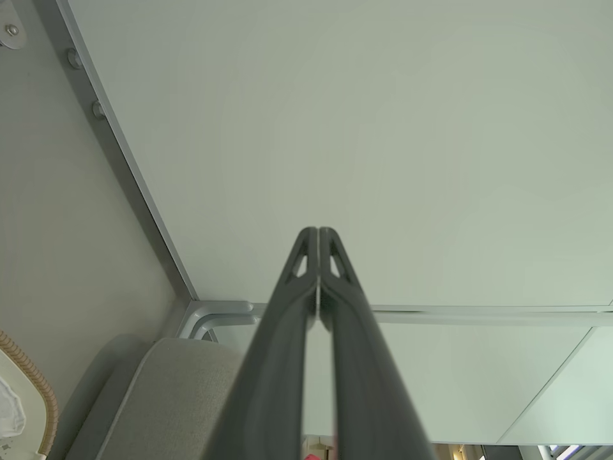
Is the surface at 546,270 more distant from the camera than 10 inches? yes
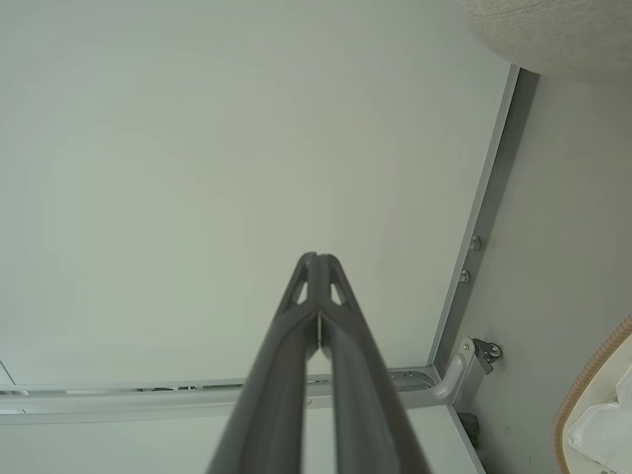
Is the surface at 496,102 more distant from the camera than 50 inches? no
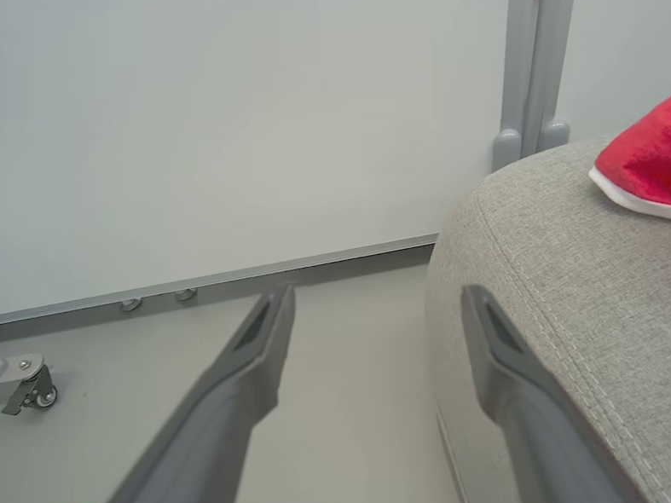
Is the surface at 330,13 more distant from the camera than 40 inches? no
